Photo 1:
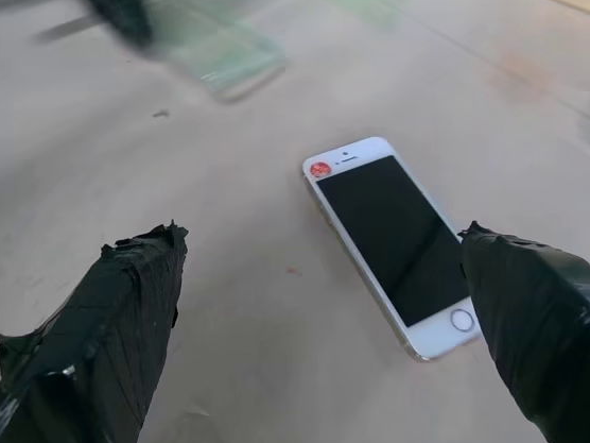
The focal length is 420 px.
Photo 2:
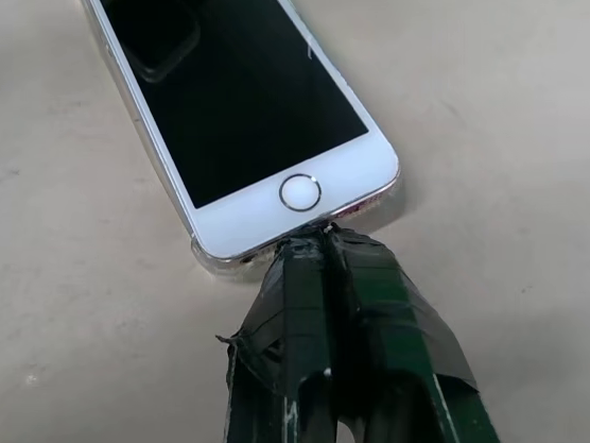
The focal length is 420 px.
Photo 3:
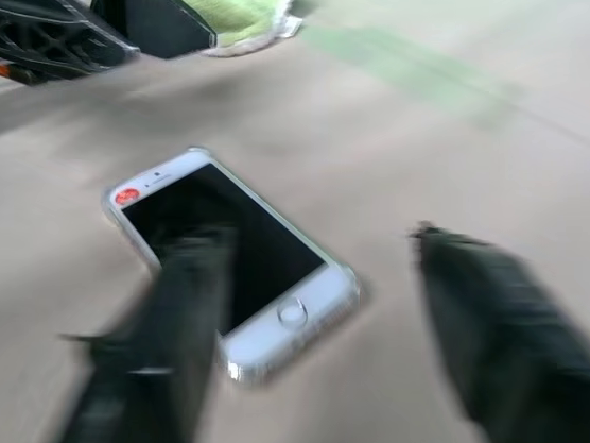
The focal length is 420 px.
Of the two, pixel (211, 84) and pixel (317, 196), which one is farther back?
pixel (211, 84)
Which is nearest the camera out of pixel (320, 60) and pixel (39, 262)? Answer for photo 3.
pixel (39, 262)
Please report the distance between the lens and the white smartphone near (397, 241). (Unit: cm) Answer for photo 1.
about 20.6 cm
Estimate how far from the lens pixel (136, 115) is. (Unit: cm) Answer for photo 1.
about 24.2 cm
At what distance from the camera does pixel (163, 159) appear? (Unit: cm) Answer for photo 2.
about 11.1 cm
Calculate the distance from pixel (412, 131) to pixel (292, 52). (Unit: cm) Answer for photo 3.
about 12.2 cm
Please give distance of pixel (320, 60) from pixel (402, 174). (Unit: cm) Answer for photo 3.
about 12.8 cm
